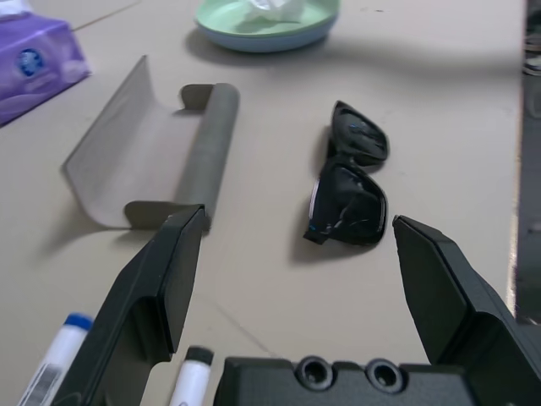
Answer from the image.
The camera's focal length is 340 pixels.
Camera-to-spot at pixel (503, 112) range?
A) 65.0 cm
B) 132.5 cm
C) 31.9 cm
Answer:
C
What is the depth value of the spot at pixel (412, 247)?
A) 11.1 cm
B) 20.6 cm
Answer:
A
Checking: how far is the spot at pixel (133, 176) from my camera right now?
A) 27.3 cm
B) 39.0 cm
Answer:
A
